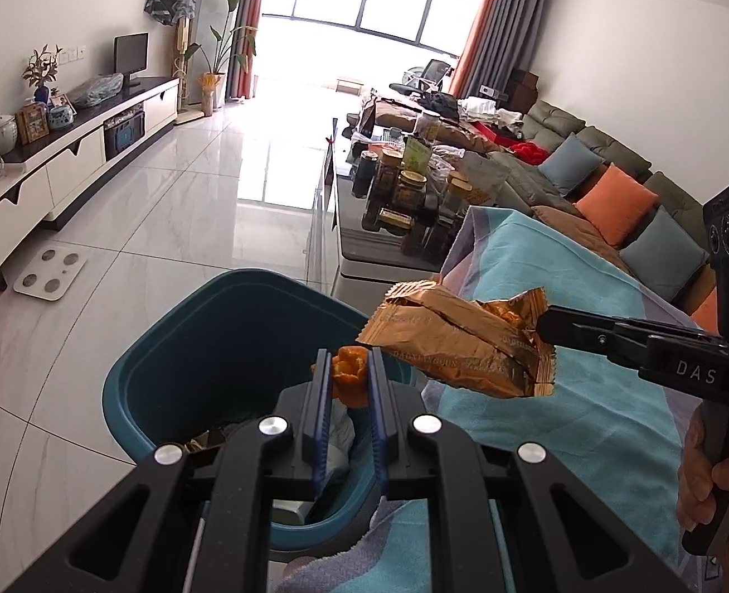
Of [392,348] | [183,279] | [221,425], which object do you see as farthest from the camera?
[183,279]

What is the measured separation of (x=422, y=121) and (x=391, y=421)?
70.77 inches

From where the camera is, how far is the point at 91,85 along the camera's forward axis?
1.167 metres

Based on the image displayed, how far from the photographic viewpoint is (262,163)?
6.470ft

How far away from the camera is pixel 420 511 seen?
141mm

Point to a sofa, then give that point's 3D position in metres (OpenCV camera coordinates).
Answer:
(618, 174), at (1.478, -0.663, 1.483)

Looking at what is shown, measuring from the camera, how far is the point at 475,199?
42.29 inches

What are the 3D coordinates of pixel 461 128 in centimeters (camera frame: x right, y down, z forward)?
(73.7, -123.9, 227.1)

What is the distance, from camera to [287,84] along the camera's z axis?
3918mm

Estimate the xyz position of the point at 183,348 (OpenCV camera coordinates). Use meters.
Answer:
(-0.145, 0.044, 0.248)

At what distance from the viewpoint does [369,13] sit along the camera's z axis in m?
3.468

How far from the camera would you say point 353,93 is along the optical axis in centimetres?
399.7

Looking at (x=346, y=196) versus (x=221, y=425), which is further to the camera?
(x=346, y=196)

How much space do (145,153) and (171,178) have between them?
1.506 feet

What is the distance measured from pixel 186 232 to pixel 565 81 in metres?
3.335

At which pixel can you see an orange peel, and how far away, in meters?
[348, 377], 0.124 meters

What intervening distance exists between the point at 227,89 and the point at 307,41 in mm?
1742

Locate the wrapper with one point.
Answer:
(456,341)

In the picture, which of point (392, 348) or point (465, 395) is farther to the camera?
point (465, 395)

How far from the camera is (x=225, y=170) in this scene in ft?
5.908
